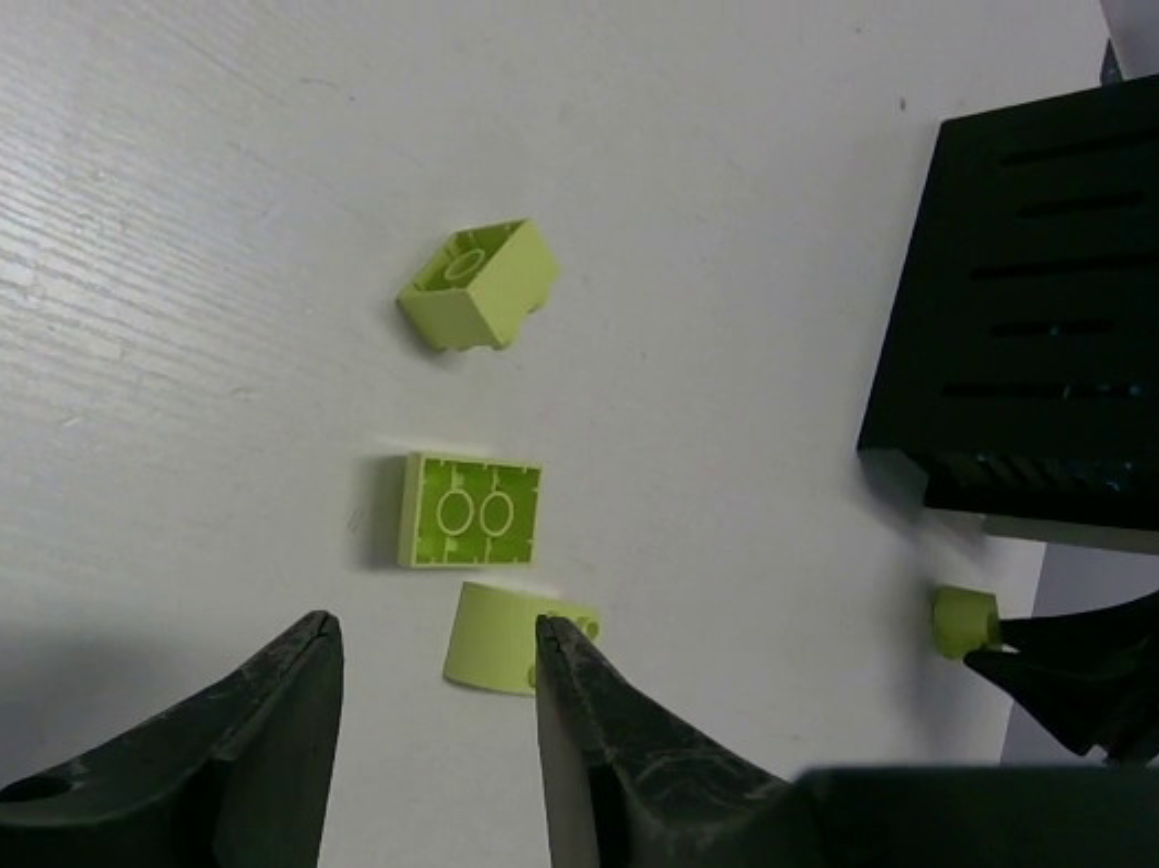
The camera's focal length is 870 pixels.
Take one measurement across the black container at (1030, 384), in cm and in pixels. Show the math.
True span ~ 21.2 cm
Edges: (1024, 106), (1024, 516)
Span in pixels = 516 - 106 = 410 px
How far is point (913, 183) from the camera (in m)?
0.452
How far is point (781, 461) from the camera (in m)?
0.400
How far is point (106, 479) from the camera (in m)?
0.203
